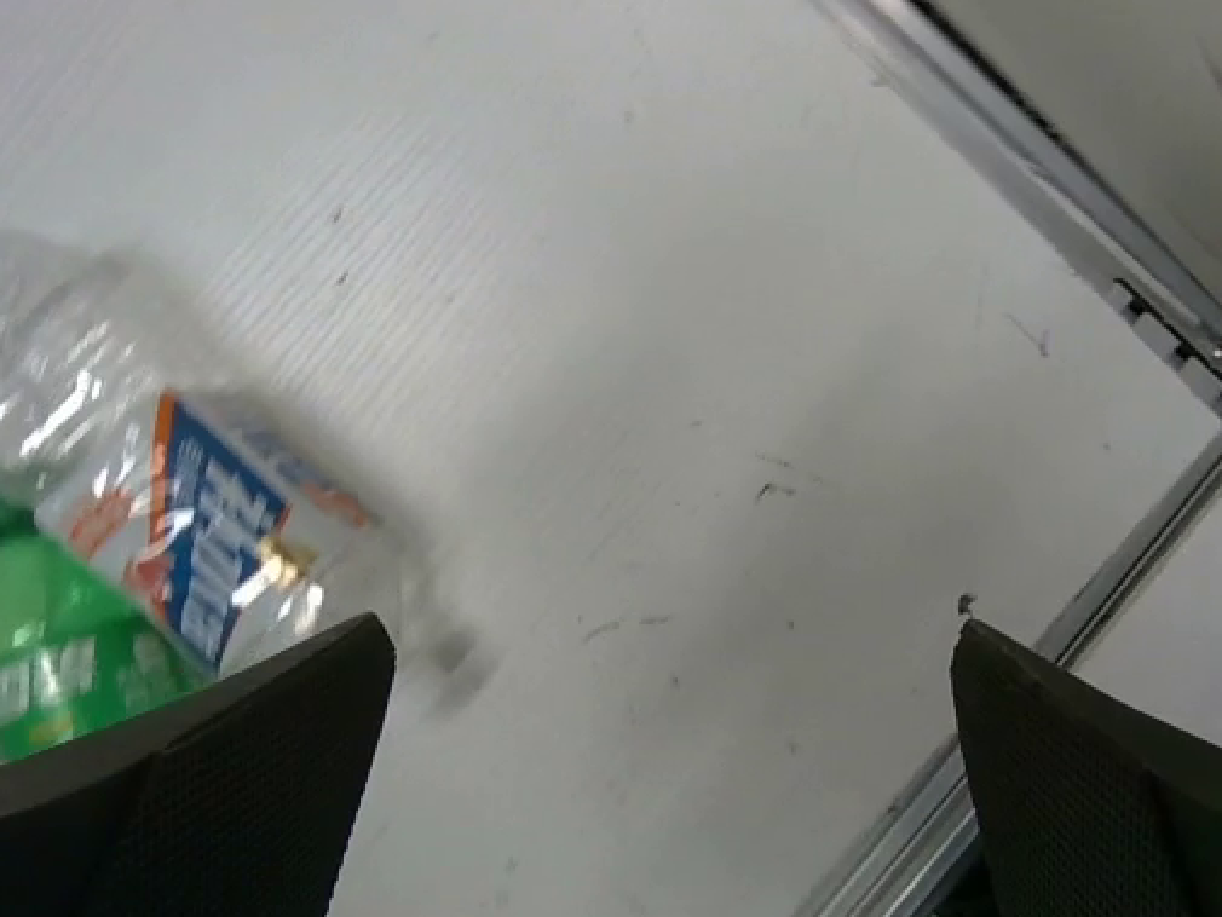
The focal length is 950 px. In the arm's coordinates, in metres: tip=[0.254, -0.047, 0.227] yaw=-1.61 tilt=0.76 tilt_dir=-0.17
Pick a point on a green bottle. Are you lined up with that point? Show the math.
Green bottle: at (64, 661)
Spot straight below the gripper: (618, 500)
Offset right in the image: about -0.176 m
Offset up in the image: about -0.045 m
Image right, in the arm's axes = (cos(yaw), sin(yaw)) = (cos(-1.61), sin(-1.61)) = (-0.039, -0.999)
Image up, in the arm's axes = (-sin(yaw), cos(yaw)) = (0.999, -0.039)
Move = offset right * image right + offset up * image up = -0.176 * (-0.039, -0.999) + (-0.045) * (0.999, -0.039) = (-0.038, 0.178) m
Goal = tip + move = (0.254, -0.047) + (-0.038, 0.178) = (0.216, 0.131) m
Length of the move = sqrt((-0.038)^2 + 0.178^2) = 0.182 m
Lined up (within 0.02 m)? 0.182 >= 0.02, so no
